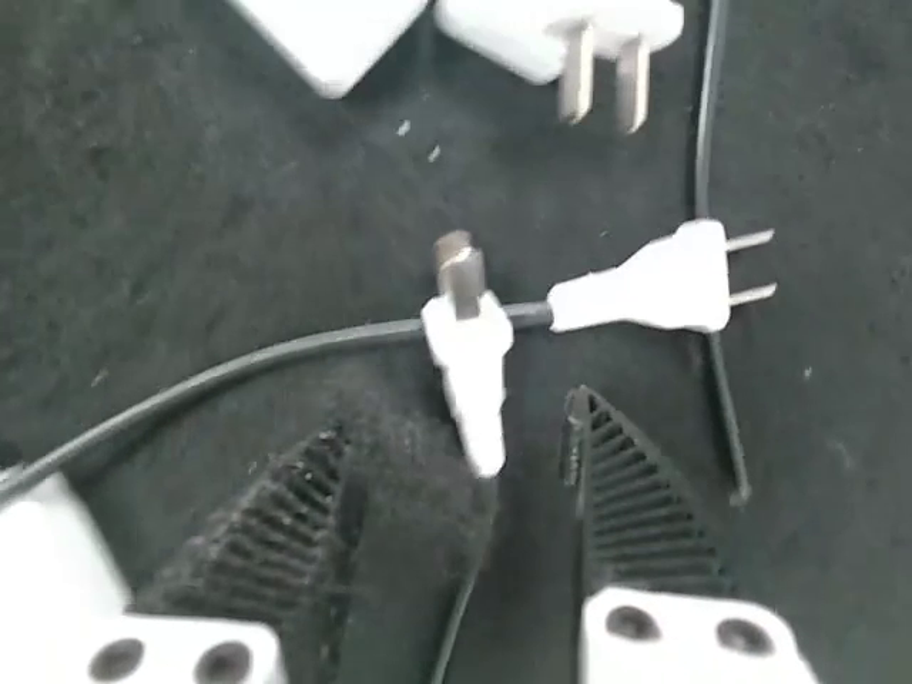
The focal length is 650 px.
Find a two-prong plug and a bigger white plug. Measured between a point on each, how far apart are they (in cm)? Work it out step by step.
Two-prong plug: at (663, 278), depth ~ 14.8 cm
Bigger white plug: at (570, 36), depth ~ 11.6 cm
Gap across the image ~ 4.9 cm
Depth gap = 14.8 - 11.6 = 3.2 cm
Total distance = sqrt(gap across the image**2 + depth gap**2) = sqrt(4.9**2 + 3.2**2) = 5.9 cm
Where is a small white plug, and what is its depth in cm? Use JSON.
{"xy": [468, 356], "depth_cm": 13.4}
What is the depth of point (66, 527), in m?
0.135
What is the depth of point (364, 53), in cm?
11.7
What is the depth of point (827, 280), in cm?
16.4
